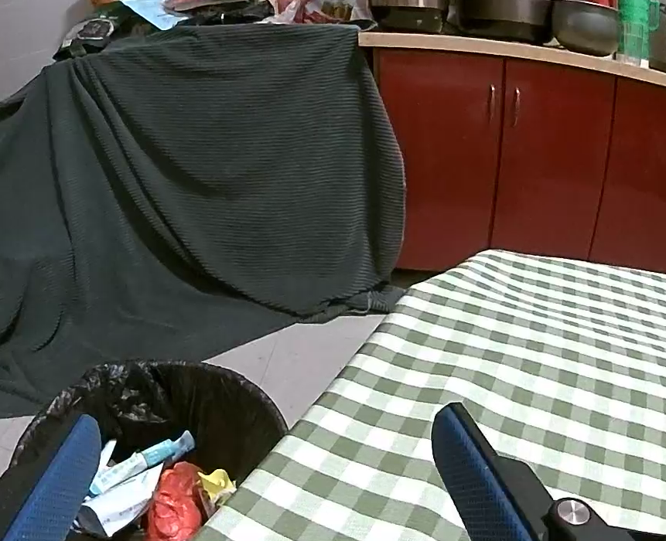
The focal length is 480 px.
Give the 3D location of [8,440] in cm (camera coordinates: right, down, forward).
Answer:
(-77.7, 41.5, 90.6)

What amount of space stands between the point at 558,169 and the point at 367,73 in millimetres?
598

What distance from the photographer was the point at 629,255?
4.273 feet

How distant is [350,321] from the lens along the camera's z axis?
1364mm

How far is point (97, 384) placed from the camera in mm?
373

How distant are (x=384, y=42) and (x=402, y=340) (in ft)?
3.384

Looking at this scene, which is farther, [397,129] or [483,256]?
[397,129]

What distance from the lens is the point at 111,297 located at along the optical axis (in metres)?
1.357

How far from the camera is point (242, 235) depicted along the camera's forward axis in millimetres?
1388

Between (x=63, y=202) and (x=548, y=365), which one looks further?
(x=63, y=202)

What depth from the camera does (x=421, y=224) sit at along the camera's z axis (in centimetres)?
137.8

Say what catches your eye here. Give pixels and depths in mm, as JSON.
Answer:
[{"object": "red bag", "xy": [173, 510], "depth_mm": 330}, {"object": "green-and-white checked cloth", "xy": [568, 390], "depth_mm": 285}]

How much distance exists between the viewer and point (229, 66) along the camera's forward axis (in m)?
1.214

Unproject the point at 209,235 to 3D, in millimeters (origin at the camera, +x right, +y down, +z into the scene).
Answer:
(-368, -107, 1390)

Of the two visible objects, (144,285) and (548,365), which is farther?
(144,285)

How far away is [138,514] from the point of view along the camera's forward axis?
317mm

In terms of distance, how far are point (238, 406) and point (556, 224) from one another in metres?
1.214

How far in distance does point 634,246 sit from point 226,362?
128.1 centimetres
